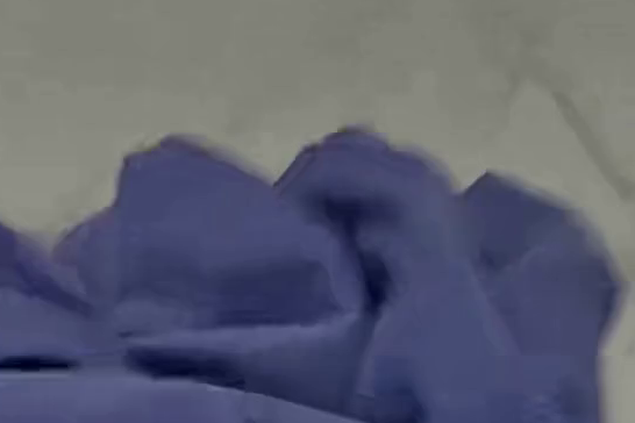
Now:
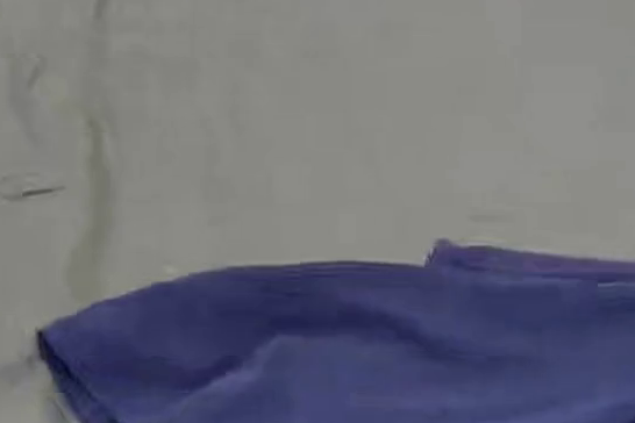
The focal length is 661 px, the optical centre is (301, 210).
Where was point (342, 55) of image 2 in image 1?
out of view
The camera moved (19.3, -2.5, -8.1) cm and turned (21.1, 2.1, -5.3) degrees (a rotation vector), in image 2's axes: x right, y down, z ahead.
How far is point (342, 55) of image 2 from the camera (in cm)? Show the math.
Match in image 1: out of view, so can't triangulate
Estimated depth ~ 56.4 cm
